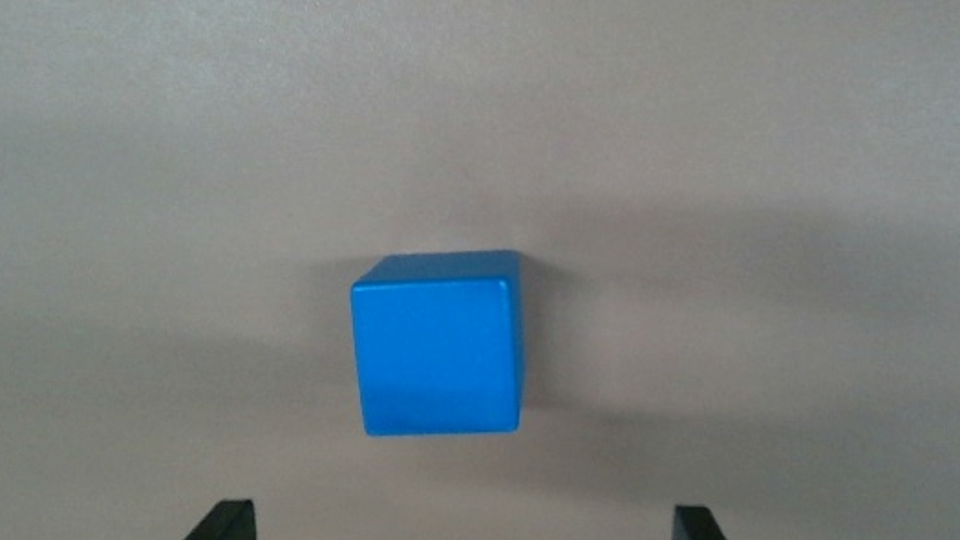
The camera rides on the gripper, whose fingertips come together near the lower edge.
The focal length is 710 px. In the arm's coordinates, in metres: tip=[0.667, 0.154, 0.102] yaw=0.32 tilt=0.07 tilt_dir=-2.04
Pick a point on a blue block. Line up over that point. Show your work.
Blue block: at (434, 315)
Spot straight below the gripper: (490, 428)
Offset right in the picture: about -0.016 m
Offset up in the picture: about 0.036 m
Picture right, in the arm's axes = (cos(yaw), sin(yaw)) = (cos(0.32), sin(0.32)) = (0.949, 0.315)
Picture up, in the arm's axes = (-sin(yaw), cos(yaw)) = (-0.315, 0.949)
Move = offset right * picture right + offset up * picture up = -0.016 * (0.949, 0.315) + 0.036 * (-0.315, 0.949) = (-0.027, 0.029) m
Goal = tip + move = (0.667, 0.154) + (-0.027, 0.029) = (0.640, 0.183) m
Distance to move = sqrt((-0.027)^2 + 0.029^2) = 0.040 m
Lined up before the move (within 0.02 m)? 0.040 >= 0.02, so no
